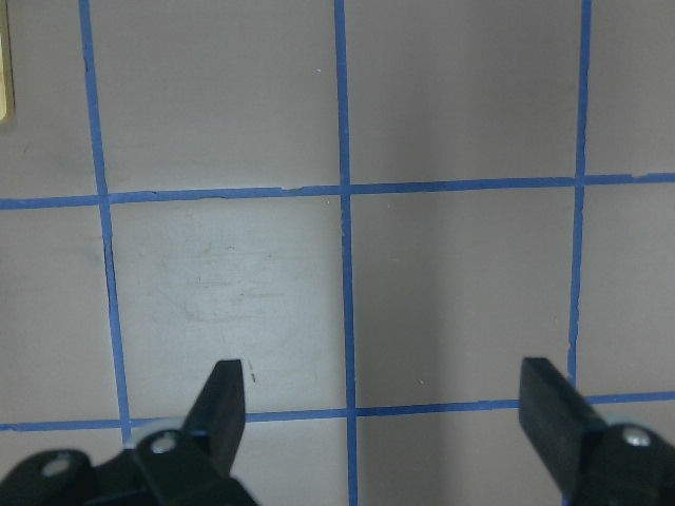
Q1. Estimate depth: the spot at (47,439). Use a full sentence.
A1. The spot at (47,439) appears at a camera distance of 20.5 inches.

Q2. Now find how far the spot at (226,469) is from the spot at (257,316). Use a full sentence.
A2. A string stretched from the spot at (257,316) to the spot at (226,469) would measure 15.4 inches.

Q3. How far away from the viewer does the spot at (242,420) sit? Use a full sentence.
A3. Seen from the camera, the spot at (242,420) lies at a depth of 5.6 inches.

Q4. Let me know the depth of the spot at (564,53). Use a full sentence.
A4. The spot at (564,53) sits 18.9 inches from the camera.

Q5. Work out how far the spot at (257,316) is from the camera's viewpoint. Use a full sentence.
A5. The camera's distance to the spot at (257,316) comes out to 20.1 inches.

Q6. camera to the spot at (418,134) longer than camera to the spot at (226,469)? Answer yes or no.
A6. Yes

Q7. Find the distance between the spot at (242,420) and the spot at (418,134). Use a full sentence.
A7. A string stretched from the spot at (242,420) to the spot at (418,134) would measure 15.5 inches.

